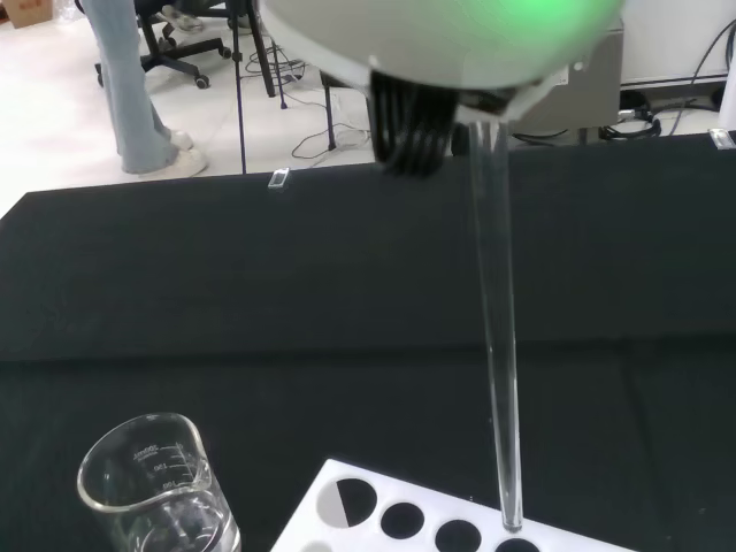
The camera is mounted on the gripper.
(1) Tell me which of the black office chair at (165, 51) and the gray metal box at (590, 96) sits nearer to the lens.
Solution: the gray metal box
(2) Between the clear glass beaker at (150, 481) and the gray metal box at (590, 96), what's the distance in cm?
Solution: approx. 211.1 cm
